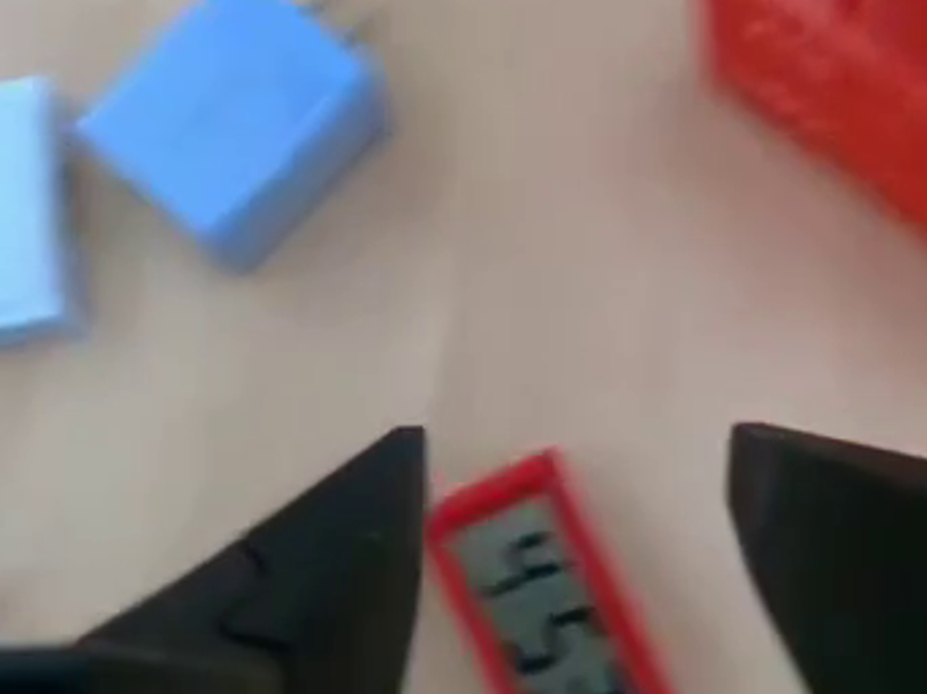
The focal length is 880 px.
[request] Width of the pale-blue plug block @ (242, 117) please. A rough figure will do.
[reply] 0.05 metres
[request] Depth of the pale-blue plug block @ (242, 117) from the viewer? A rough figure will do.
[reply] 0.19 metres
